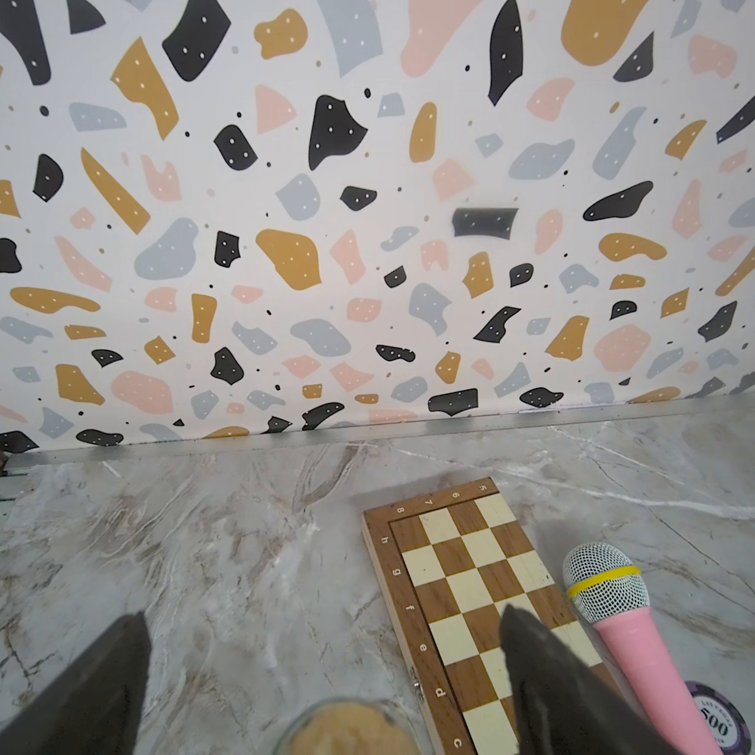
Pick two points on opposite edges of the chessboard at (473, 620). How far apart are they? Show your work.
Actual span ≈ 12.2 cm
Edge pixels: (401, 646), (560, 591)
Span in pixels = √((560 − 401)² + (646 − 591)²) = 168 px
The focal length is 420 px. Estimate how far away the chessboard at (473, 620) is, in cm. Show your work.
Distance from the camera = focal length × actual span / span in pixels = 420 × 12.2 / 168 = 30.5 cm
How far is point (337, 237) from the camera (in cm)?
34.5
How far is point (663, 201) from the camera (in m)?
0.342
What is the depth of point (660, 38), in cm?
27.2
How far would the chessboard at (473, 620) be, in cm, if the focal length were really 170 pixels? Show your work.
Distance from the camera = focal length × actual span / span in pixels = 170 × 12.2 / 168 = 12.3 cm
